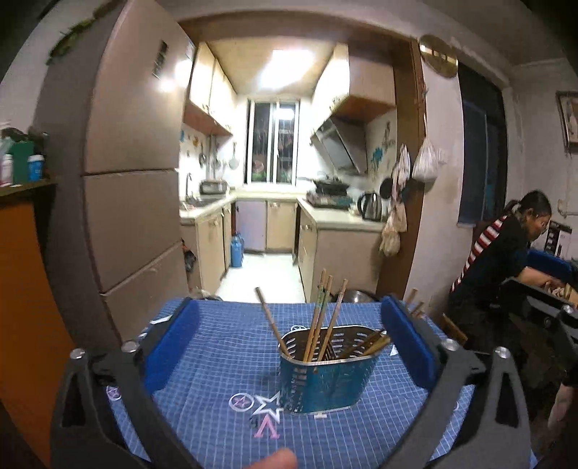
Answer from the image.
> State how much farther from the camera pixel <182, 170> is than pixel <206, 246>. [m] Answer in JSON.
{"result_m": 0.56}
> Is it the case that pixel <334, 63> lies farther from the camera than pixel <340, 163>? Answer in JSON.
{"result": false}
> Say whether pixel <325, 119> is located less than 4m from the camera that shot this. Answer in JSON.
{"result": true}
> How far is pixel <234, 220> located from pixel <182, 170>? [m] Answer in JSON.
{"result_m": 0.97}
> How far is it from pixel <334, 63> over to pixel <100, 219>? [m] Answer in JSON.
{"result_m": 2.02}
